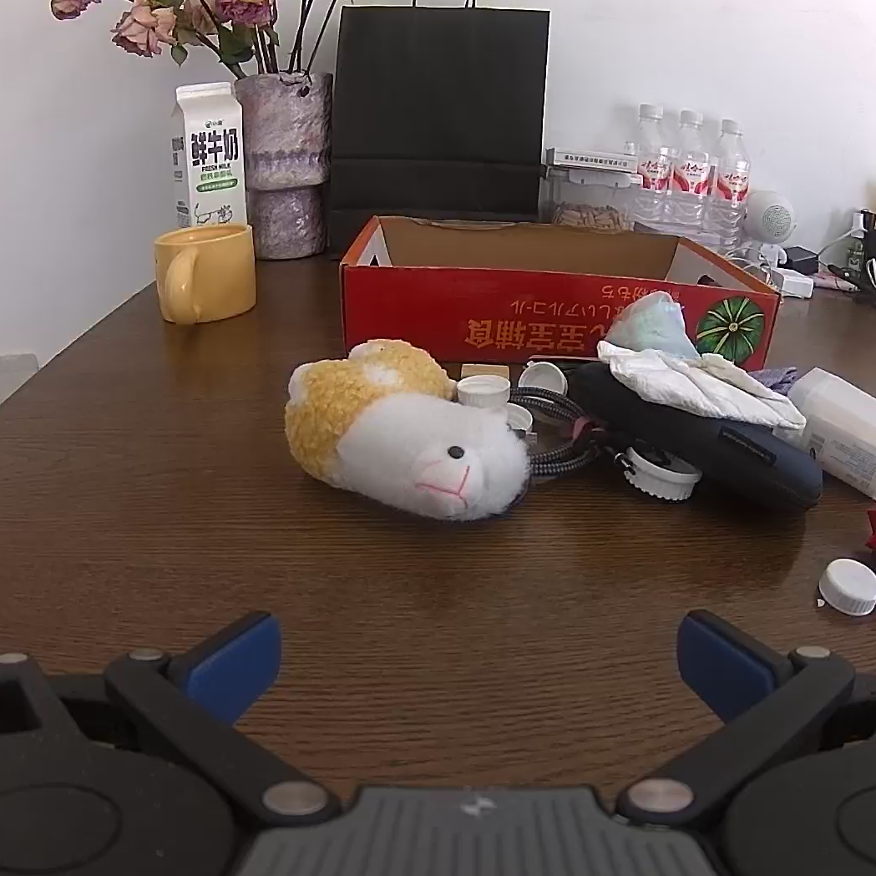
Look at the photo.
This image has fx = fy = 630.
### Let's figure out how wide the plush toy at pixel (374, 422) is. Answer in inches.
4.5 inches

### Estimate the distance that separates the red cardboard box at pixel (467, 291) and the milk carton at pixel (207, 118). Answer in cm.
43.5 centimetres

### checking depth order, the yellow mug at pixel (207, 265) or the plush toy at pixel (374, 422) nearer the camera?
the plush toy

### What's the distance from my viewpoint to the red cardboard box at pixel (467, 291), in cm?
41.1 centimetres

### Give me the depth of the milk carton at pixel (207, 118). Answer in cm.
57.6 centimetres

